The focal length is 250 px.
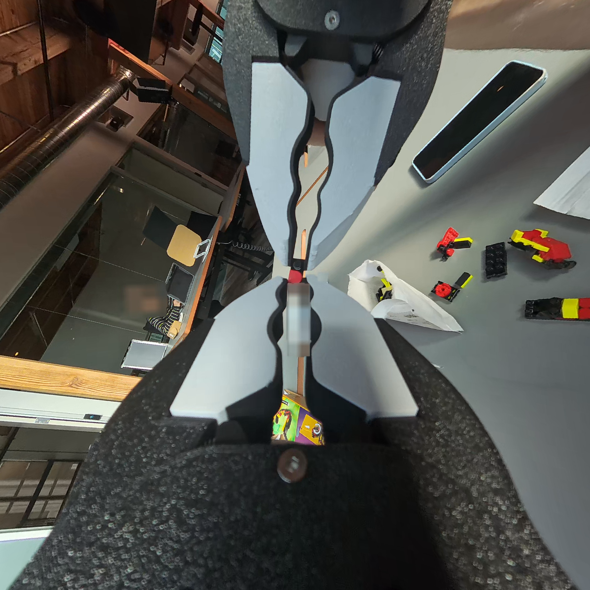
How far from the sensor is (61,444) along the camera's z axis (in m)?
4.24

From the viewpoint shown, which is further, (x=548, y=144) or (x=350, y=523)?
(x=548, y=144)

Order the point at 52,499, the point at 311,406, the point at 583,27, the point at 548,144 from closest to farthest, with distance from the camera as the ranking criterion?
the point at 311,406 → the point at 583,27 → the point at 548,144 → the point at 52,499

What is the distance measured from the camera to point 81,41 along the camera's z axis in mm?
3677

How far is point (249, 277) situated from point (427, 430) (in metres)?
3.36

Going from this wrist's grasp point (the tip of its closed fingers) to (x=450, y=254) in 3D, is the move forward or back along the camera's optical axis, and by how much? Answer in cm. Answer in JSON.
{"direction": "forward", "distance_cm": 15.7}

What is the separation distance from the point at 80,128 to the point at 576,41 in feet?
16.18

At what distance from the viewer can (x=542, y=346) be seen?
0.21 metres

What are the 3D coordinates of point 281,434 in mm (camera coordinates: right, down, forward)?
(-22, 221, 392)

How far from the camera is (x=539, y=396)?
0.20 m

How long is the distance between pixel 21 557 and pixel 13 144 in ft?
16.22

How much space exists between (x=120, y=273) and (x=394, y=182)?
4.34 metres

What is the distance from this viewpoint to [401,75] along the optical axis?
10.3 cm

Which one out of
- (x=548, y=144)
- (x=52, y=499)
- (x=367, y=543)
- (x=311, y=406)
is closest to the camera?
(x=367, y=543)

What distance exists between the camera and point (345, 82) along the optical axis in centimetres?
12.4

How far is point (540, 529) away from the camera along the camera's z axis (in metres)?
0.18

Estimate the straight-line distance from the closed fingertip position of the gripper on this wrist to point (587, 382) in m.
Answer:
0.23

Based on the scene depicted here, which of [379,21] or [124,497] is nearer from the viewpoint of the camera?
[124,497]

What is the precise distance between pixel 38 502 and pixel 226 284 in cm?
464.6

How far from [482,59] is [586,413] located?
47.9cm

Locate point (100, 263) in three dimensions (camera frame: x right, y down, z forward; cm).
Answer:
(-287.2, -46.0, 365.2)

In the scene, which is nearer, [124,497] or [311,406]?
[124,497]

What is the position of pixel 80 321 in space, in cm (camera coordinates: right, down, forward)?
(-277.9, 34.1, 321.4)

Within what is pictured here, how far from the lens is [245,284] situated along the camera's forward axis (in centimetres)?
348.6

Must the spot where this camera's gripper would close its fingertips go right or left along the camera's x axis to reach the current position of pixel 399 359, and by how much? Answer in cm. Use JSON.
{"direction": "right", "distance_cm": 3.3}

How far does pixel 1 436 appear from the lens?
3779 mm

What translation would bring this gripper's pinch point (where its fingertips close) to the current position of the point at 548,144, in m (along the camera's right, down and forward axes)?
(0.262, -0.146, 0.111)
